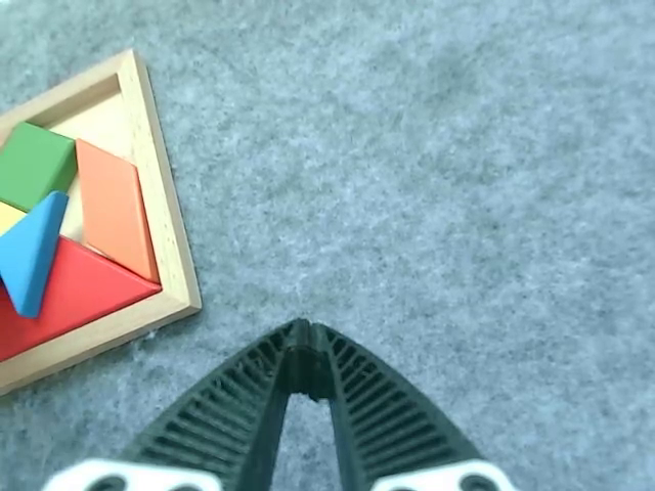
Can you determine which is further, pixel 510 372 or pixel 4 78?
pixel 4 78

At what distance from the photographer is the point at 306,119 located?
0.177 meters

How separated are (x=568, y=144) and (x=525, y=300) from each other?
53 mm

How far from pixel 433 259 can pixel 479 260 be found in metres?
0.014

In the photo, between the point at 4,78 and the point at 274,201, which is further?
the point at 4,78

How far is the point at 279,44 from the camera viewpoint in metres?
0.190

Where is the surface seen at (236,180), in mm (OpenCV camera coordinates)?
(-39, -25, 178)

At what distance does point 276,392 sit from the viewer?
10.1 cm

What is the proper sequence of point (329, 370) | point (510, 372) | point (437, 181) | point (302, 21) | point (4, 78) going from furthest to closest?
point (4, 78) > point (302, 21) > point (437, 181) > point (510, 372) > point (329, 370)

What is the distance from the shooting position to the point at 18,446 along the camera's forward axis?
0.171m

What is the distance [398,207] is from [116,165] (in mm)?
112

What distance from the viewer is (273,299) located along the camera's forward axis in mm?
161

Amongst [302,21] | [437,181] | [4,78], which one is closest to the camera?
[437,181]

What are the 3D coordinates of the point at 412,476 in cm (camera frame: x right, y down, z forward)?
(1.2, 3.8, 7.7)

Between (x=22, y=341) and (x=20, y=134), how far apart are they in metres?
0.090

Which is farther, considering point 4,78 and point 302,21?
point 4,78

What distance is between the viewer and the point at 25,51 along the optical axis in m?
0.231

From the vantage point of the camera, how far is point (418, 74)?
17.0 cm

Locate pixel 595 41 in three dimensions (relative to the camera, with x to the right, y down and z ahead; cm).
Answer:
(8.6, -6.9, 15.6)

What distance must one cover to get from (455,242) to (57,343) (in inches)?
5.73

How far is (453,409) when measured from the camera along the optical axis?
137mm

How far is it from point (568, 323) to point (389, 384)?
67 mm

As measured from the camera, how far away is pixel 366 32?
0.181m
